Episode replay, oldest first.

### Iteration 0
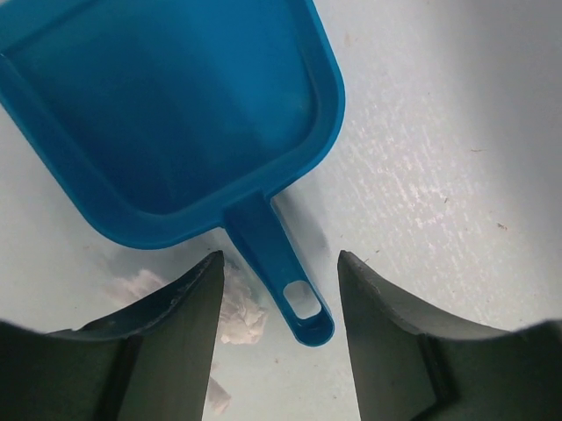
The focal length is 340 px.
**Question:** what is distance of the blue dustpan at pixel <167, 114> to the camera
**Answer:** 144 mm

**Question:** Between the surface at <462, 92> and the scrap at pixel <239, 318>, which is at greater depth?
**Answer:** The scrap at pixel <239, 318>

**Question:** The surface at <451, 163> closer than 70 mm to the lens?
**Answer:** No


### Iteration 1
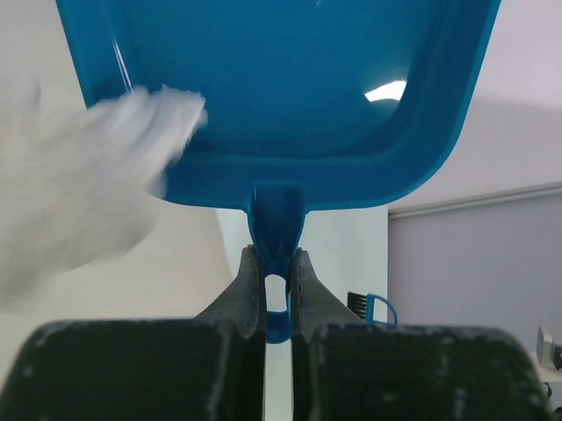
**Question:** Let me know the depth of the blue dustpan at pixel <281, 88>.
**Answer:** 117 mm


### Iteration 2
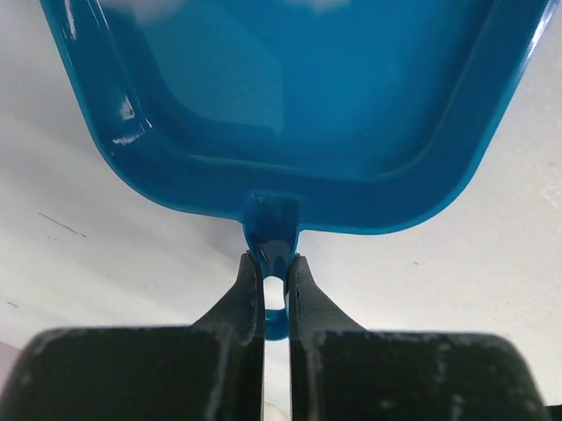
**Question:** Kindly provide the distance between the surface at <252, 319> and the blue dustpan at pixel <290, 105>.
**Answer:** 70 mm

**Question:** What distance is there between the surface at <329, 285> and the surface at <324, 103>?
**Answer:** 93 mm

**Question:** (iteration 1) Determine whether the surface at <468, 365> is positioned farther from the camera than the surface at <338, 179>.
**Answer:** No

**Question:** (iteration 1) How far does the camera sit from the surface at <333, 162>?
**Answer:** 121 mm

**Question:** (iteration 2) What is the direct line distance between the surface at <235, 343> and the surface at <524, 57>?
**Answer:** 93 mm

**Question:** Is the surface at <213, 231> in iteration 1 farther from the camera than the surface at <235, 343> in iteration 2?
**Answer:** Yes

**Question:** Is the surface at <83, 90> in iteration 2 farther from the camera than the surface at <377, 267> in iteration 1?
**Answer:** No

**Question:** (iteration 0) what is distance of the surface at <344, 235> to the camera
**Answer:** 164 mm

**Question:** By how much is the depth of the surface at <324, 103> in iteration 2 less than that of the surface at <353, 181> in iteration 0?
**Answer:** 47 mm

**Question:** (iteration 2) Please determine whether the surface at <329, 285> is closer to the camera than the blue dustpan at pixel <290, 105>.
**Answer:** No

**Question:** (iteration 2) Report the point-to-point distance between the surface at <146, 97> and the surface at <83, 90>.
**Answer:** 20 mm

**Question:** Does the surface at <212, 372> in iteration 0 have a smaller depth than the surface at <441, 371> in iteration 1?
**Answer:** No

